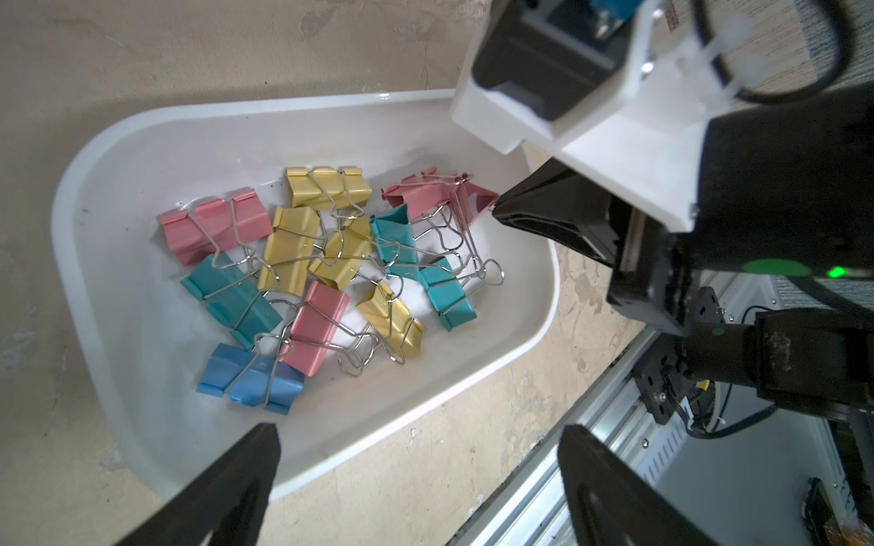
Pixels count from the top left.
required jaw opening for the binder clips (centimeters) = 2.8
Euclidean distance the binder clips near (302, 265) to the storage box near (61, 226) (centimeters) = 9.6
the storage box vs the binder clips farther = binder clips
